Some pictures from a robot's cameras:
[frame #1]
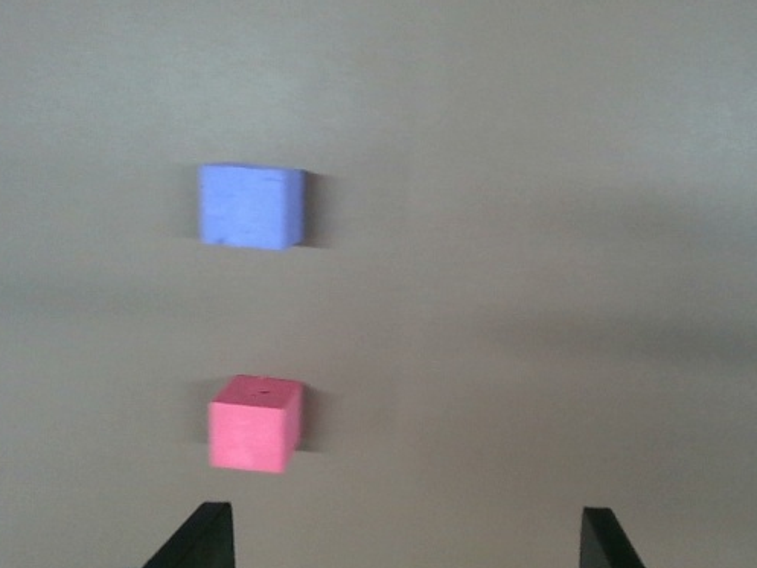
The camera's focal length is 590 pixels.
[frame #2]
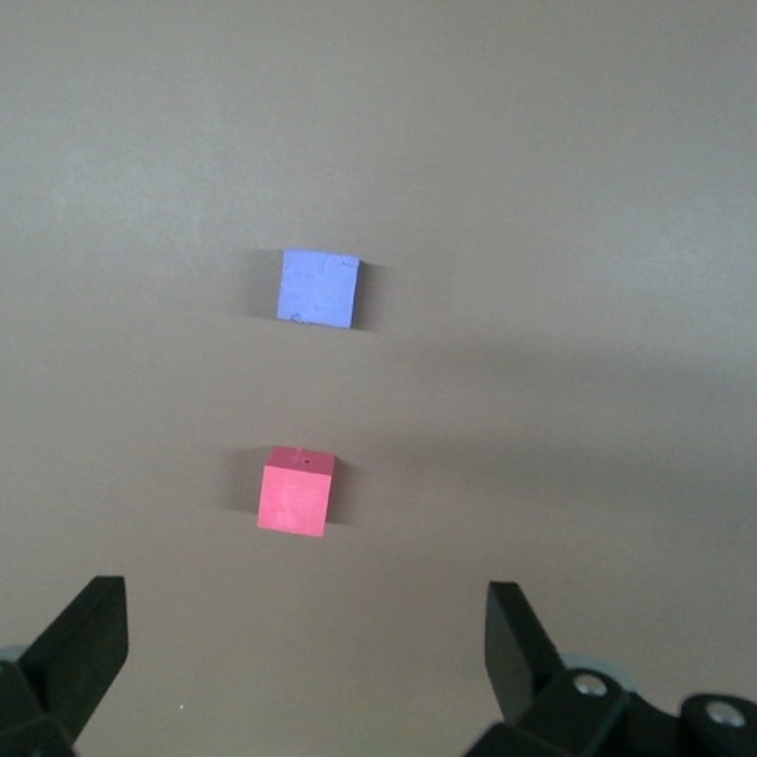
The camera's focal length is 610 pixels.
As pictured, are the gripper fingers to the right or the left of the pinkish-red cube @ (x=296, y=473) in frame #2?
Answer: right
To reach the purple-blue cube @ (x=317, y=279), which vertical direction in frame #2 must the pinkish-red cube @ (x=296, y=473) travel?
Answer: up
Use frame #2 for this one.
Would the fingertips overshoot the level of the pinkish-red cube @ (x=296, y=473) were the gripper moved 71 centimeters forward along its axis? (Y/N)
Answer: Y
